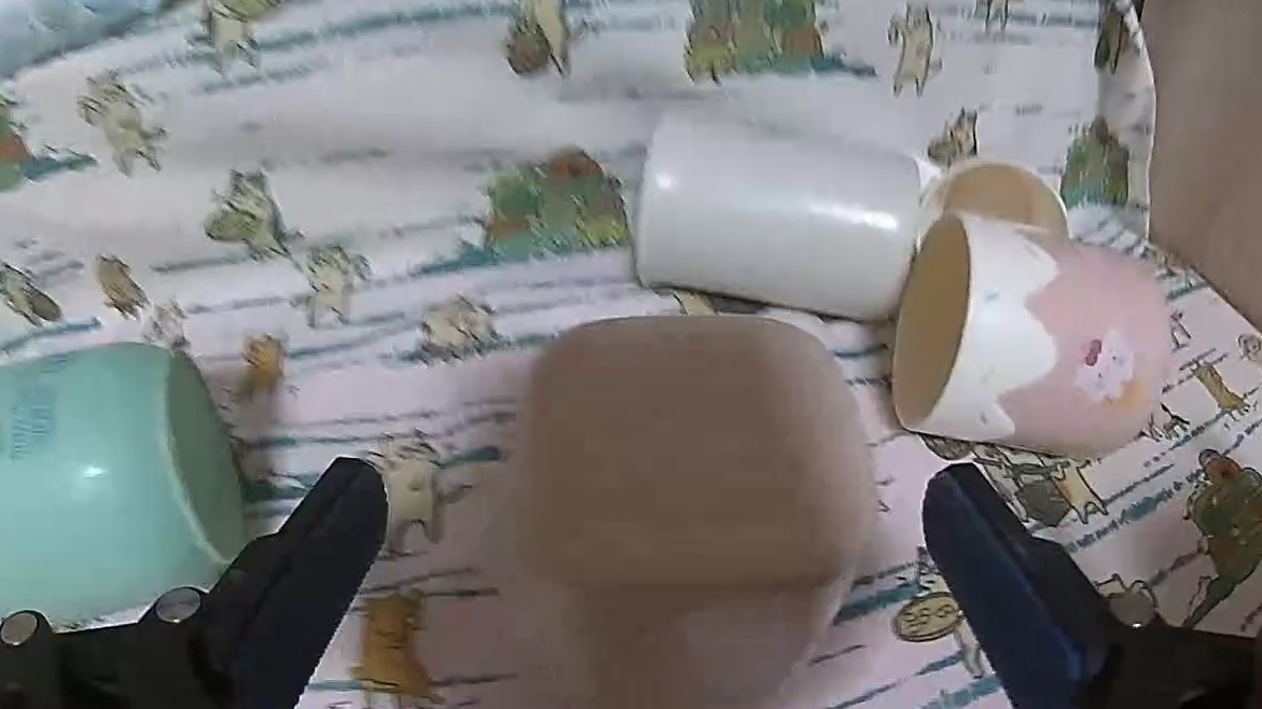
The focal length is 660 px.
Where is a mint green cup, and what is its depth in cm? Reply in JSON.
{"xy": [111, 492], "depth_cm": 12.9}
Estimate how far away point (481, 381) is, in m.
0.26
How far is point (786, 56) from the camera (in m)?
0.31
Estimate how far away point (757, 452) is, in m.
0.11
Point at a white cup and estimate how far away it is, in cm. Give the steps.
Location: (746, 211)
Edges: (640, 195), (915, 240)
Span in the image = √((915 - 640)² + (240 - 195)²) = 279 px
True span ≈ 11.2 cm
Distance from the camera = focal length · true span / span in the image = 660 · 11.2 / 279 = 26.5 cm
